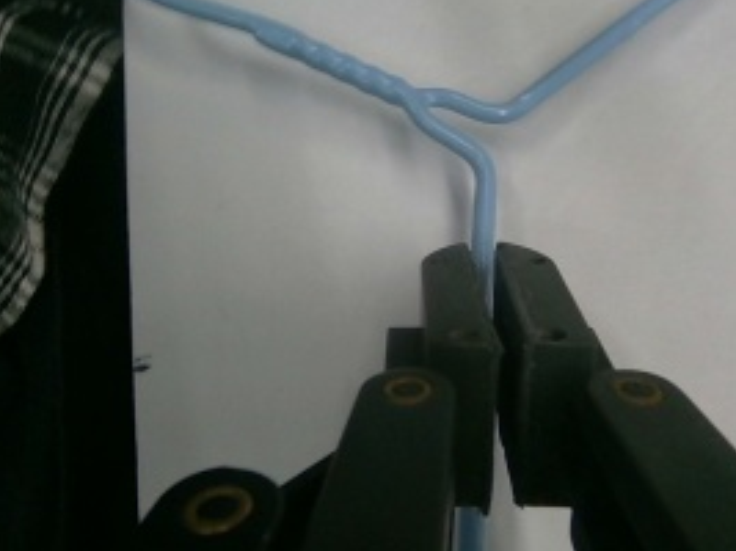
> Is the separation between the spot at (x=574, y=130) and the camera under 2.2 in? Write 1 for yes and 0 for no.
0
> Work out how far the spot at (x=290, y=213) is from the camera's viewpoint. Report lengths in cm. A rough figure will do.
Somewhere near 13 cm.
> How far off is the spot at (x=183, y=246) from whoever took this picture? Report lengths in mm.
132 mm.
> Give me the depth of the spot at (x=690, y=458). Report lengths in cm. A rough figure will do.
Around 6 cm.
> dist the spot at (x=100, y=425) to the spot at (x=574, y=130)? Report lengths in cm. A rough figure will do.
roughly 14 cm
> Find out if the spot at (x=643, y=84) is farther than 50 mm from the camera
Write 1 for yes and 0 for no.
1
